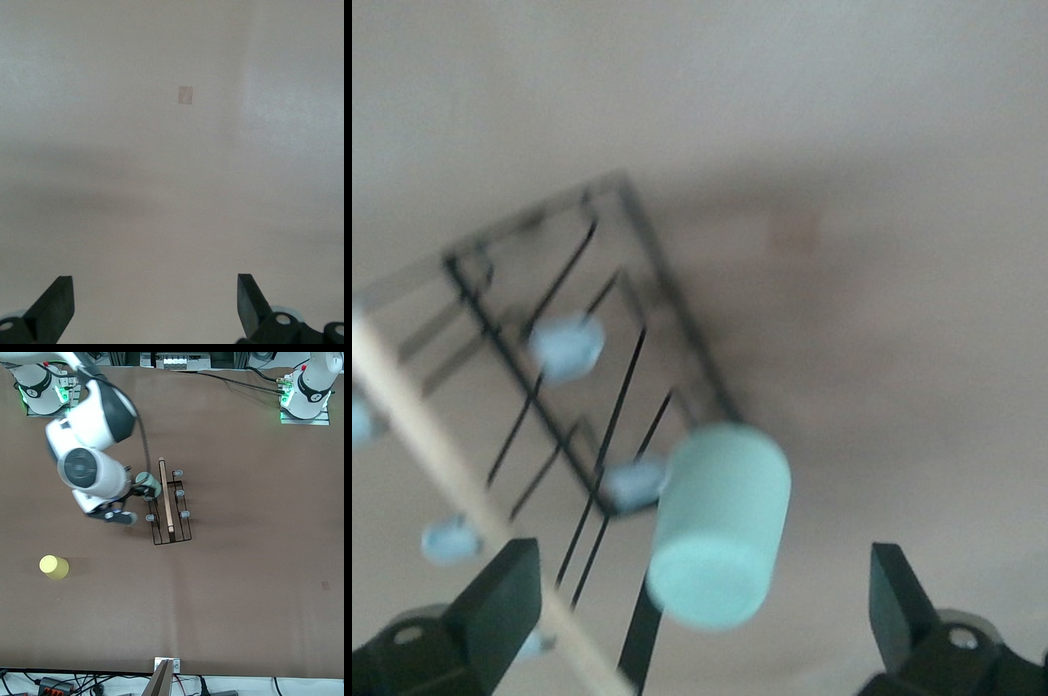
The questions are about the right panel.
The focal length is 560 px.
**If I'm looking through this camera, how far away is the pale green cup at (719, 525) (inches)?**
10.3 inches

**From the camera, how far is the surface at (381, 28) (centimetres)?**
32.5 centimetres

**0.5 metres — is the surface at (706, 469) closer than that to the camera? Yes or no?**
yes

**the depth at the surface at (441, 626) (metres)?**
0.114 metres

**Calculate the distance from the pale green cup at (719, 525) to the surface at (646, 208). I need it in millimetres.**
192 millimetres

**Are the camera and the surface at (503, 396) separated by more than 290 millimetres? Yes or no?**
yes

